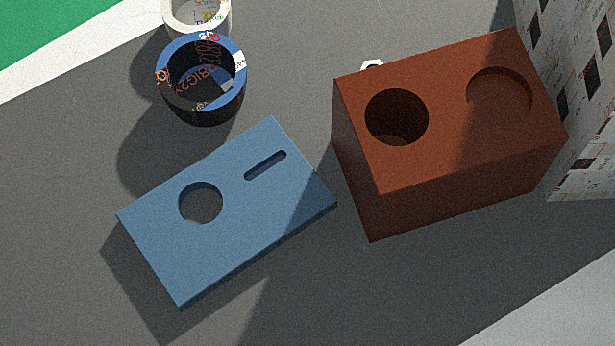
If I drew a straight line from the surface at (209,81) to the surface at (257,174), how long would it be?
~54 millimetres
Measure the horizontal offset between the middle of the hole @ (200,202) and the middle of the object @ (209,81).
~60 millimetres
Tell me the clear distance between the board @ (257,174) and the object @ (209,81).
~11 millimetres
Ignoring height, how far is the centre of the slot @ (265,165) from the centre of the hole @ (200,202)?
~34 millimetres
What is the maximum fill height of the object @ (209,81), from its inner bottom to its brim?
~19 millimetres
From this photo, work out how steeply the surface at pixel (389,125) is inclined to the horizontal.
~90 deg
